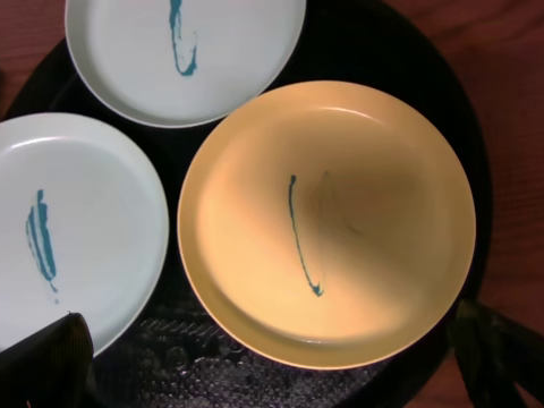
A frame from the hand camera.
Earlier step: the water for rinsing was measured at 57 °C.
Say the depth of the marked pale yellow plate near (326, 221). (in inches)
9.7in.
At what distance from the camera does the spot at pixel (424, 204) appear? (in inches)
Close to 9.5in.
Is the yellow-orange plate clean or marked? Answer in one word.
Marked
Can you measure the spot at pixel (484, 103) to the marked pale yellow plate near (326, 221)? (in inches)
I'd say 5.5in.
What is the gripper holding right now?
Nothing visible
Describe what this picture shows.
Three round plates with blue-green marks on them, two white and one pale yellow-orange, sit on a dark round surface on top of reddish wood.
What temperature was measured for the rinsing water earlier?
The rinsing water was measured at 57 °C.
